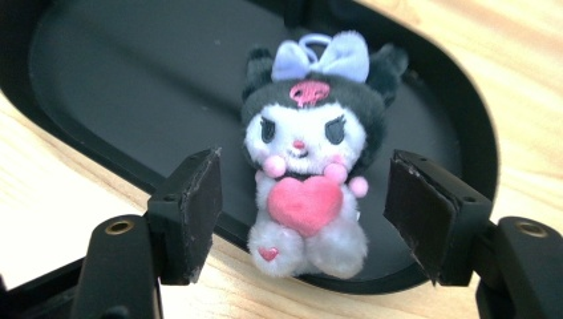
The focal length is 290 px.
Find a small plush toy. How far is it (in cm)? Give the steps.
Position in the image: (318, 100)
Edges: (282, 276), (333, 37)
Size in pixels = sqrt((333 - 282)**2 + (276 - 37)**2) = 244 px
Real size ~ 11.6 cm
Distance from the camera = focal length * real size / size in pixels = 290 * 11.6 / 244 = 13.8 cm
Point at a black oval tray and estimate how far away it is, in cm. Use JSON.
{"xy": [122, 75], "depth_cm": 18.4}
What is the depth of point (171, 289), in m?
0.155
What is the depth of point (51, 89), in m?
0.181
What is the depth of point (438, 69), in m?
0.174
